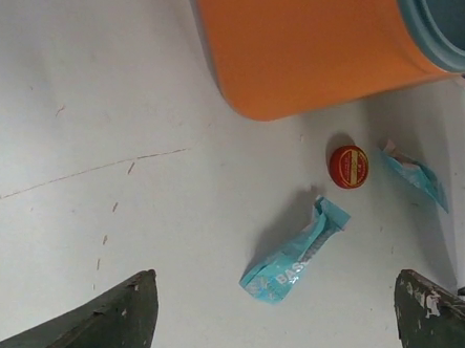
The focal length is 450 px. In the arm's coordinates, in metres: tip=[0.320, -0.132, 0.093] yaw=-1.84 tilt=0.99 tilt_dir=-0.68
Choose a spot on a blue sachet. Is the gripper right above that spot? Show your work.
Blue sachet: pixel (268, 281)
Where the gripper would land: (183, 263)
Offset right in the image: about 0.047 m
Offset up in the image: about -0.012 m
Image right, in the arm's axes = (cos(yaw), sin(yaw)) = (cos(-1.84), sin(-1.84)) = (-0.266, -0.964)
Image up, in the arm's axes = (-sin(yaw), cos(yaw)) = (0.964, -0.266)
Move = offset right * image right + offset up * image up = 0.047 * (-0.266, -0.964) + (-0.012) * (0.964, -0.266) = (-0.024, -0.042) m
Goal = tip + move = (0.320, -0.132) + (-0.024, -0.042) = (0.296, -0.174) m
Length of the move = sqrt((-0.024)^2 + (-0.042)^2) = 0.048 m
Lined up (within 0.02 m)? 0.048 >= 0.02, so no
